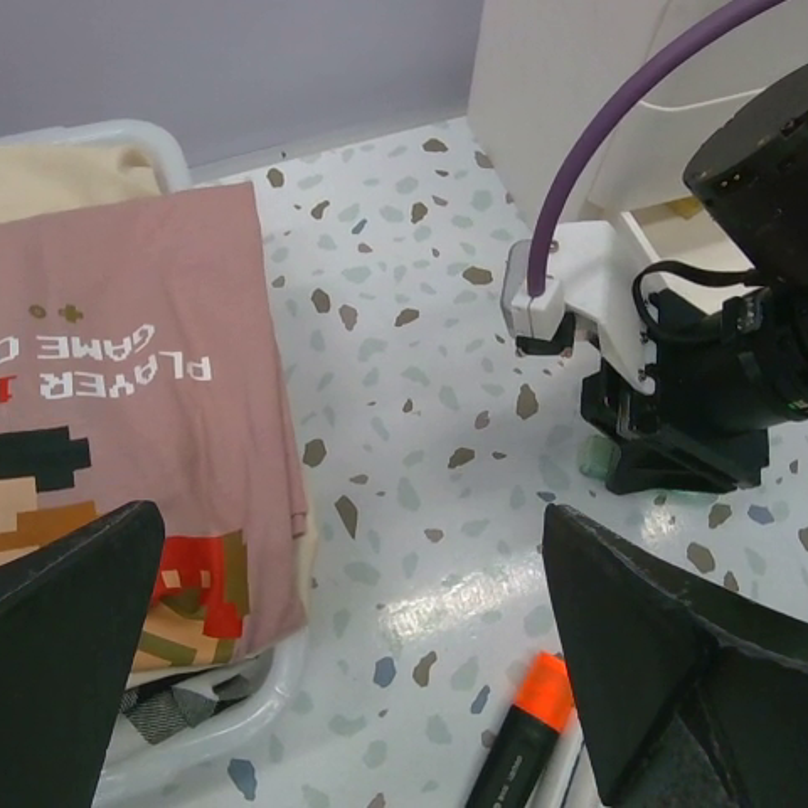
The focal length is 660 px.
Robot self-check: advance 0.04 metres in gripper direction; still short of the orange marker? True or false?

false

Side offset from my fingertips to the orange marker in m?

0.088 metres right

